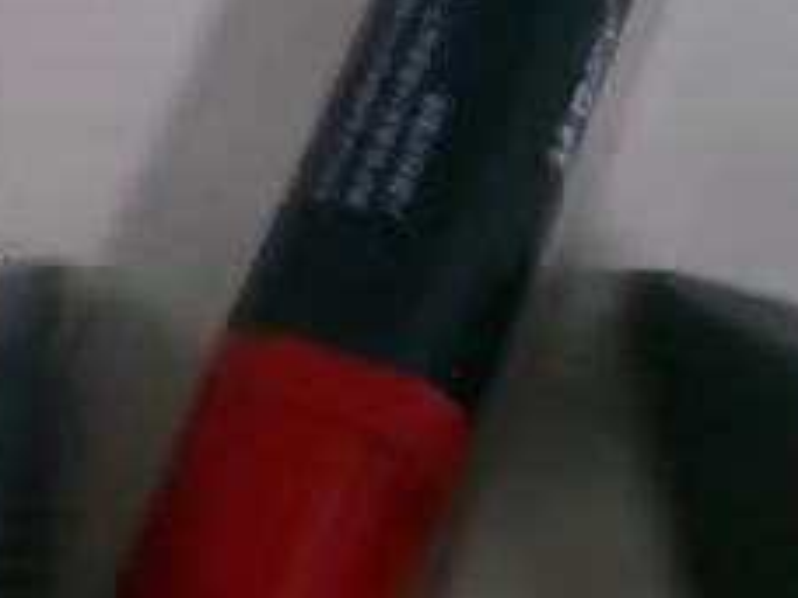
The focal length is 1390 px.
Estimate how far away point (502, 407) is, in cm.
10.1
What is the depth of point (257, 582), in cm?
8.2
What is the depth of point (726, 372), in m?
0.083
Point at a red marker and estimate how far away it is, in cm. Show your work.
Pixel: (460, 124)
Opposite edges: (325, 105), (557, 203)
Span in the image = sqrt((557 - 325)^2 + (203 - 105)^2) = 252 px
Actual span ≈ 1.7 cm
Distance from the camera = focal length * actual span / span in the image = 1390 * 1.7 / 252 = 9.4 cm
